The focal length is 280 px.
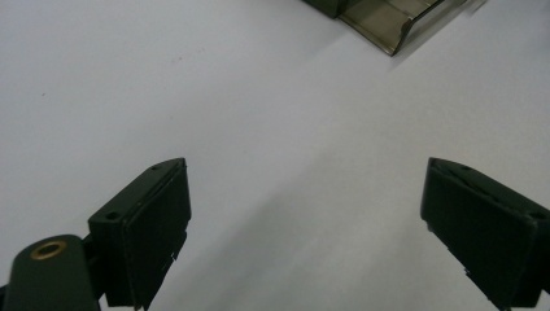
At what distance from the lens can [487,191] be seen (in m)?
0.07

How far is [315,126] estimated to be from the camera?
0.18 metres

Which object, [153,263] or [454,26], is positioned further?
[454,26]

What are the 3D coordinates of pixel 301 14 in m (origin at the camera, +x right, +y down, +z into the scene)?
(0.022, -0.118, 0.234)

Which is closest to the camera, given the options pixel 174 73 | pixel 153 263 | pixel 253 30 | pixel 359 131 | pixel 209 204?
pixel 153 263

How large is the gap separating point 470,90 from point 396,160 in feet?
0.29

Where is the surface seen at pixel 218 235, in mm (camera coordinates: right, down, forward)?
(-29, 41, 144)

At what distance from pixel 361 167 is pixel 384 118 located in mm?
42

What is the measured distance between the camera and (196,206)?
0.15m

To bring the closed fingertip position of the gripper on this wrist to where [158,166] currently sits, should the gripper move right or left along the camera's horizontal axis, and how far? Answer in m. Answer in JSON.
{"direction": "left", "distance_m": 0.046}

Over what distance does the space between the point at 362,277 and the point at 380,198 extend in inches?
1.72

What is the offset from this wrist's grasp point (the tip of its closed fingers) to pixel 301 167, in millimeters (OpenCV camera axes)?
(6, 0, 50)

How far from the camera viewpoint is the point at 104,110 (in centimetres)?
18.1

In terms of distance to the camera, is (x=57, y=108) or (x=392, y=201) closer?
(x=392, y=201)

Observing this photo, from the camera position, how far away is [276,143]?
172 millimetres

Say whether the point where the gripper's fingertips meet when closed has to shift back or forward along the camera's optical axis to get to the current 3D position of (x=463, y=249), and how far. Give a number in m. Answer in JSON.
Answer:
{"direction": "back", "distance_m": 0.037}

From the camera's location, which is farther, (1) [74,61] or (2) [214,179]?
(1) [74,61]

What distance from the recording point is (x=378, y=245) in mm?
143

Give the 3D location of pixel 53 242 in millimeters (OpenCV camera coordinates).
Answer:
(-49, 19, 62)

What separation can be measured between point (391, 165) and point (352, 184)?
1.10 inches

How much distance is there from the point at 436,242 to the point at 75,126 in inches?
8.63

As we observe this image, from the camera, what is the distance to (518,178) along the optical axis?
0.16 m

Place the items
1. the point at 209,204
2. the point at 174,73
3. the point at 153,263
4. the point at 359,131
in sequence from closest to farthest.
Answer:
the point at 153,263, the point at 209,204, the point at 359,131, the point at 174,73

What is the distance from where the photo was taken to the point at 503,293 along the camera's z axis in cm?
6.6

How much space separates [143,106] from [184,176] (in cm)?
11.5

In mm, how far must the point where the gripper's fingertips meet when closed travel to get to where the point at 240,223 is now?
51

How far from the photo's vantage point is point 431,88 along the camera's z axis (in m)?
0.20
